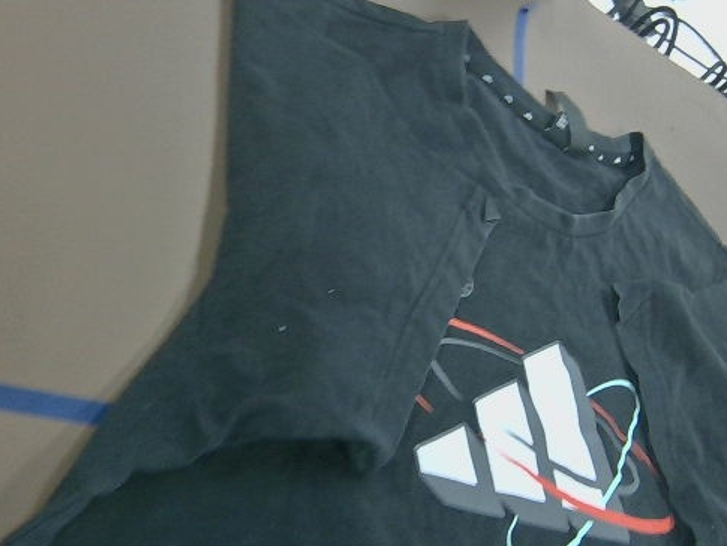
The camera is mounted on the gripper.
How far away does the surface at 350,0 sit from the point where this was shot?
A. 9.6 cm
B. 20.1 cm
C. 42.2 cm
C. 42.2 cm

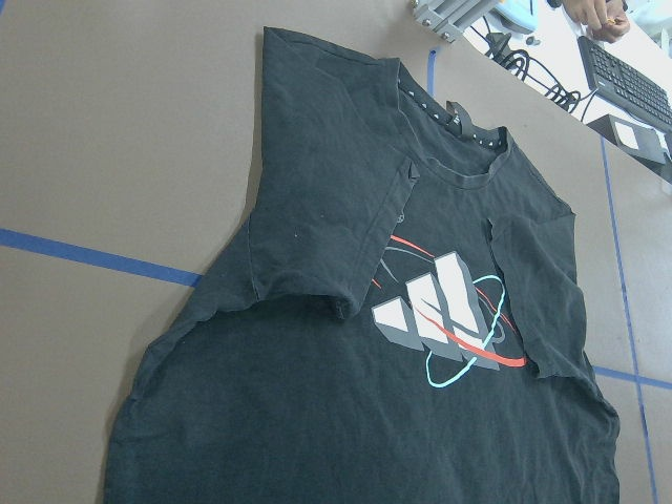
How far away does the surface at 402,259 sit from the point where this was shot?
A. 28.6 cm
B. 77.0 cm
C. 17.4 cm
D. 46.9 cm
D. 46.9 cm

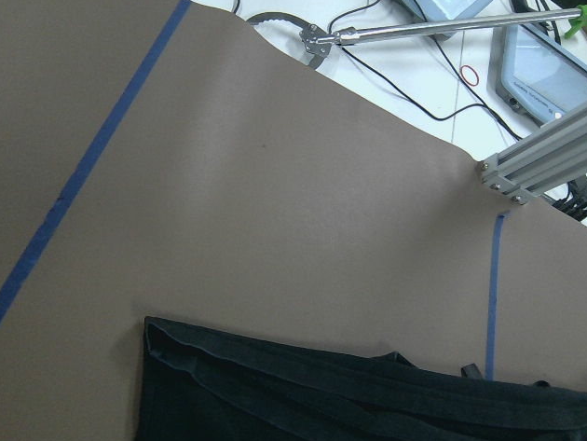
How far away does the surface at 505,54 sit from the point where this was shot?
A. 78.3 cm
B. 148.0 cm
A. 78.3 cm

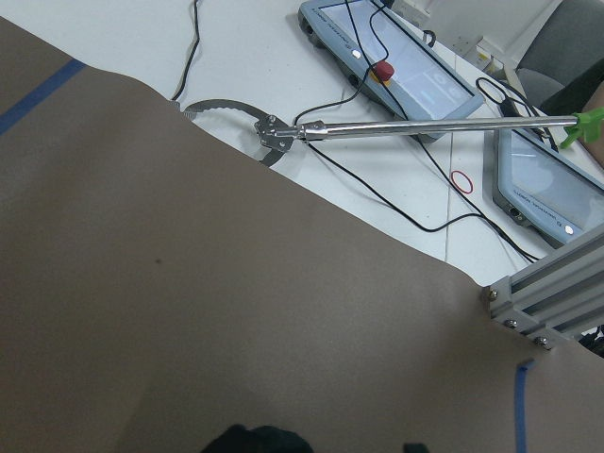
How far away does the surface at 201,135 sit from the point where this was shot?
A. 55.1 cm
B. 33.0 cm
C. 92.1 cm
B. 33.0 cm

